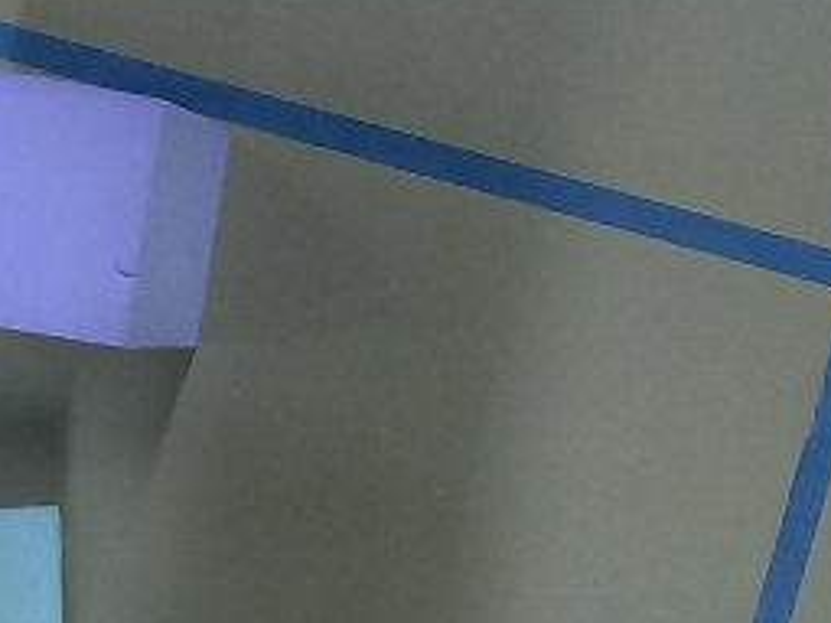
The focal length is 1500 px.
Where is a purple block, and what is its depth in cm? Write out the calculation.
Location: (57, 203)
Endpoints: (33, 332), (74, 84)
Span in pixels = sqrt((74 - 33)^2 + (332 - 84)^2) = 251 px
True span ≈ 6.0 cm
Distance from the camera = focal length * true span / span in pixels = 1500 * 6.0 / 251 = 35.9 cm
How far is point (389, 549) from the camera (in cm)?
41.7
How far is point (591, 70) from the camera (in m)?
0.413
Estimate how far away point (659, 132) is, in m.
0.414
